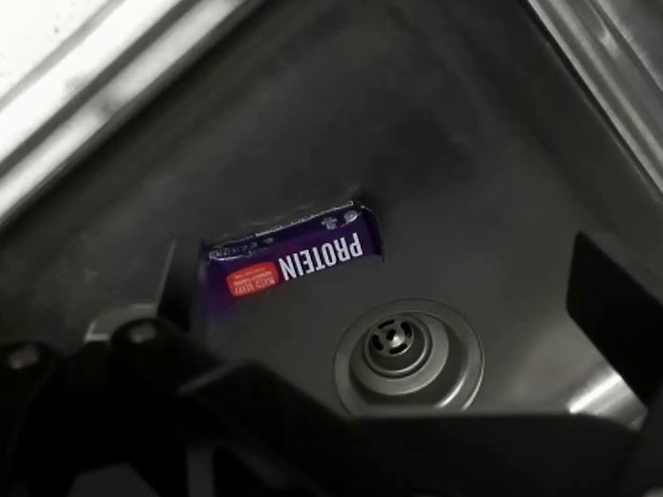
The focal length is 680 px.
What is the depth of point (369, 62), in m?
0.45
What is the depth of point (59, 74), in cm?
30.8
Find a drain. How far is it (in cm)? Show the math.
Pixel: (408, 350)
Edge pixels: (336, 362), (479, 349)
Size in the image = √((479 − 336)² + (362 − 349)²) = 144 px
Real size ≈ 11.0 cm
Distance from the camera = focal length × real size / size in the image = 680 × 11.0 / 144 = 51.9 cm
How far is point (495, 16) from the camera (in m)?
0.35
